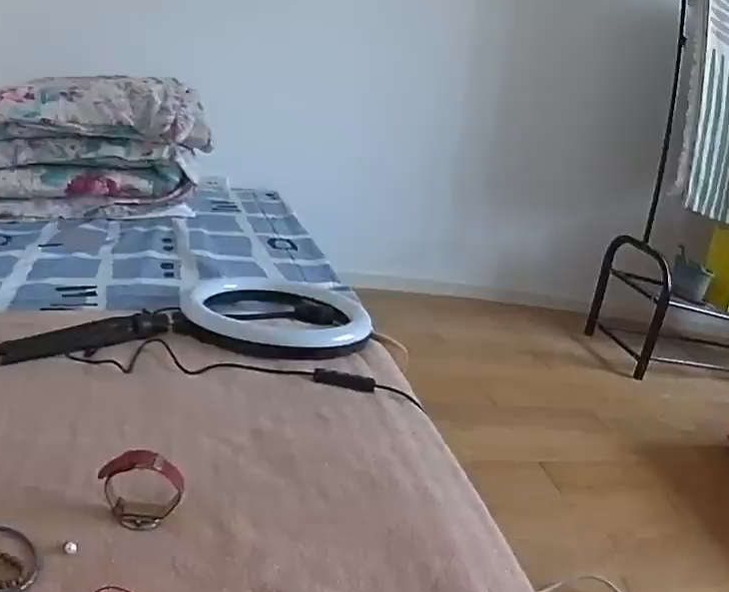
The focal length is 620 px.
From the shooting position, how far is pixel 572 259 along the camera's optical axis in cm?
218.1

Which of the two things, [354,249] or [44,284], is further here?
[354,249]

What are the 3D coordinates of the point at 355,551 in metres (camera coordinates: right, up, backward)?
(-0.002, -0.185, -0.423)

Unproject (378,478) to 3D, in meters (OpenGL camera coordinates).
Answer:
(0.015, -0.155, -0.513)

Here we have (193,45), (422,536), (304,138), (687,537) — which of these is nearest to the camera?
(422,536)

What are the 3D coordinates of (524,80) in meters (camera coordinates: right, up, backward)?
(0.554, 0.725, -1.919)

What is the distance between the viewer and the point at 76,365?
24.03 inches

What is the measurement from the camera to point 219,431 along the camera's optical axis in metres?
0.537

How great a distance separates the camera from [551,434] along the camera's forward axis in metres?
1.336

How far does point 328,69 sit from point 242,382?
1.362 metres

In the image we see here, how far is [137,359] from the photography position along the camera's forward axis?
2.116ft

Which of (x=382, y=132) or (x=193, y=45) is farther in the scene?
(x=382, y=132)

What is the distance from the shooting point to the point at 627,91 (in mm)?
2007

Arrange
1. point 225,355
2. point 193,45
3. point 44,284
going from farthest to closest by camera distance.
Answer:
point 193,45, point 44,284, point 225,355

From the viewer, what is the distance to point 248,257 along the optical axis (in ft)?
3.709

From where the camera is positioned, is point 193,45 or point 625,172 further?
point 625,172

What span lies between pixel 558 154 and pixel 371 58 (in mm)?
711

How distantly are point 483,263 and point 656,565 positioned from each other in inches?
50.71

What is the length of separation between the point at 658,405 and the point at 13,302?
1621mm

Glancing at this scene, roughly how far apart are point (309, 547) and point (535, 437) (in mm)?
998

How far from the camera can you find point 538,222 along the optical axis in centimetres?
210.4

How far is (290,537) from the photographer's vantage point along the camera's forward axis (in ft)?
1.391

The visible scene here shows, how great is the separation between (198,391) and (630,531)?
2.913 feet
